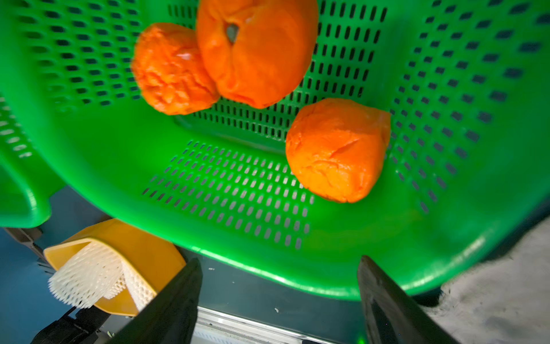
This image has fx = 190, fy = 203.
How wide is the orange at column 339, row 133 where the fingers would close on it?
In reality, the orange at column 339, row 133 is 6.1 centimeters wide.
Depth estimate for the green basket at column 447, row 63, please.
The distance from the camera to the green basket at column 447, row 63 is 9.6 centimeters.
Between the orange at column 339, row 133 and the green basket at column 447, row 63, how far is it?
Going straight from the green basket at column 447, row 63 to the orange at column 339, row 133 covers 6.0 centimeters.
